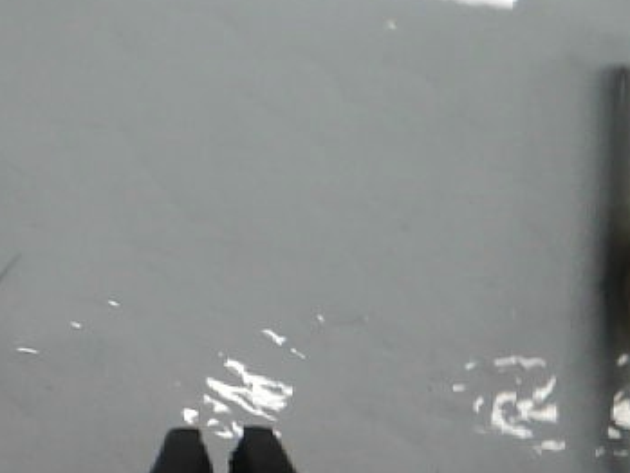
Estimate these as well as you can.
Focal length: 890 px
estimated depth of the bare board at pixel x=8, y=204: 20.1 centimetres
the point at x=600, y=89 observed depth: 26.2 centimetres
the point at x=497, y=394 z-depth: 24.5 centimetres
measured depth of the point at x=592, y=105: 26.0 centimetres
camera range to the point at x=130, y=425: 20.9 centimetres
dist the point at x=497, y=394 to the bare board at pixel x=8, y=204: 13.7 centimetres
